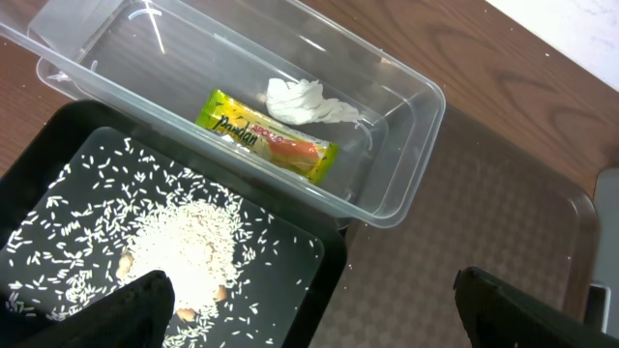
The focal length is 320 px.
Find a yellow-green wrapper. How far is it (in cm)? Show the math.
Location: (291, 149)
Edges: (206, 104), (330, 167)
Apparent size = √((330 − 206)² + (167 − 104)²) = 139 px
True size ≈ 13.4 cm
Depth = focal length × true size / apparent size = 320 × 13.4 / 139 = 30.8 cm
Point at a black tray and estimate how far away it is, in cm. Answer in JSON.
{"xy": [73, 135], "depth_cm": 27.3}
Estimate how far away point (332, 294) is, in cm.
29.1
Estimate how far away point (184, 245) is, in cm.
28.5
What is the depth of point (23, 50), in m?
0.286
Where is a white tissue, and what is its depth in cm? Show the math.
Location: (297, 105)
Edges: (266, 100), (347, 103)
Apparent size = √((347 − 266)² + (103 − 100)²) = 81 px
True size ≈ 8.3 cm
Depth = focal length × true size / apparent size = 320 × 8.3 / 81 = 32.8 cm
